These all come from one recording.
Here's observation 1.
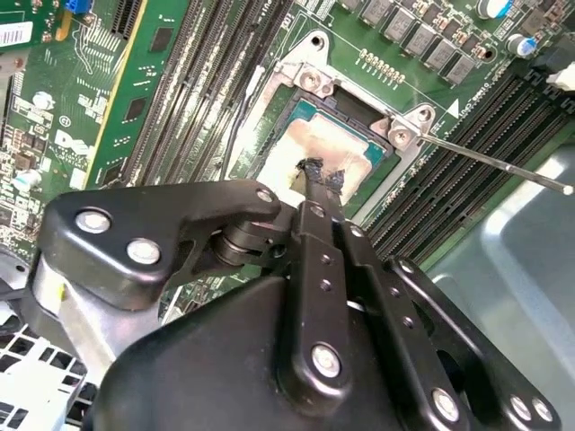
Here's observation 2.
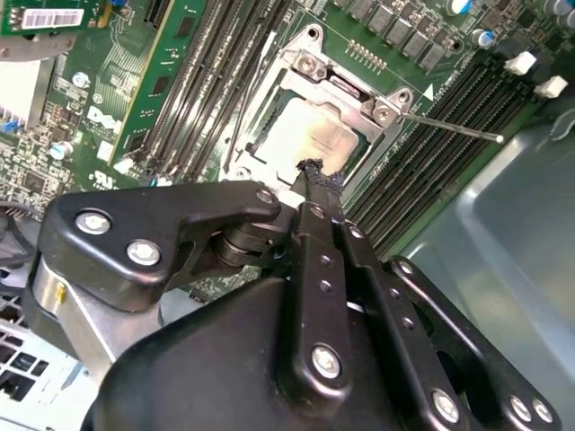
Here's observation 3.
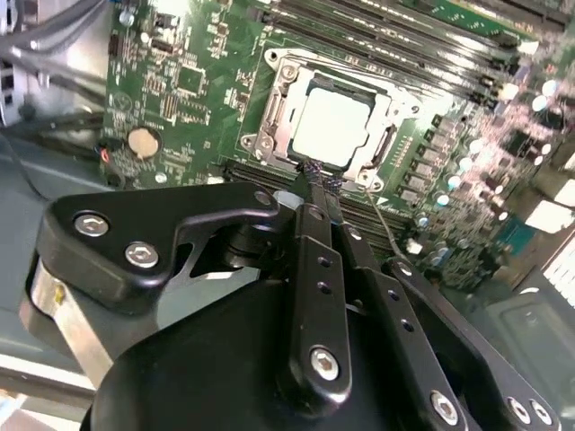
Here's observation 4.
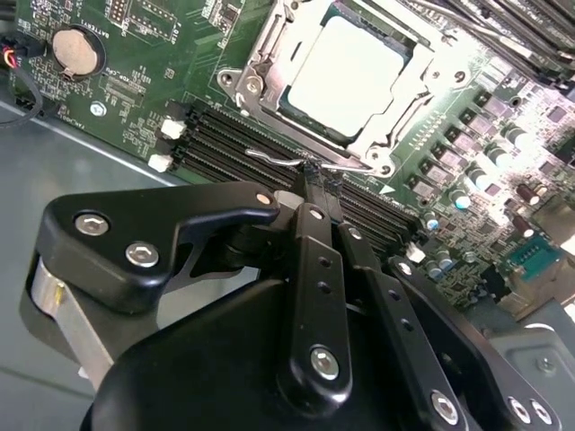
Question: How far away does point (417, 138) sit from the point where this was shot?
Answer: 18.1 cm

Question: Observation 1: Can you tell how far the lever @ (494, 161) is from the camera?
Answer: 11.3 cm

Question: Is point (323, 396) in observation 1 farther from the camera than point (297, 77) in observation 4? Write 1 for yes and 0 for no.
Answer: 0

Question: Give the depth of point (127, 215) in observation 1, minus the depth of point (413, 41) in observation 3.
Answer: -12.7 cm

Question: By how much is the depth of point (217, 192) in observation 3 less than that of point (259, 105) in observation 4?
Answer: 7.0 cm

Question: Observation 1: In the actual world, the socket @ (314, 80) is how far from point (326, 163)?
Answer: 3.7 cm

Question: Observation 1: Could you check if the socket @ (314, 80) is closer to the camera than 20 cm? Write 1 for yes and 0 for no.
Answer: 1

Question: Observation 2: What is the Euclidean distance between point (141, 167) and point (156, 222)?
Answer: 13.4 cm

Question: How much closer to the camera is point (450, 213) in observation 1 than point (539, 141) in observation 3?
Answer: 4.4 cm

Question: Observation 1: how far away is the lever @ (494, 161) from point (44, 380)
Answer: 27.9 cm

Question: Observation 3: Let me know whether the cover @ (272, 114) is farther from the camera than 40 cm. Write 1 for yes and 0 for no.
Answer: 0

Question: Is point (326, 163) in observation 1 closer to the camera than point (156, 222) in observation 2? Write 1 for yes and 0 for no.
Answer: 0

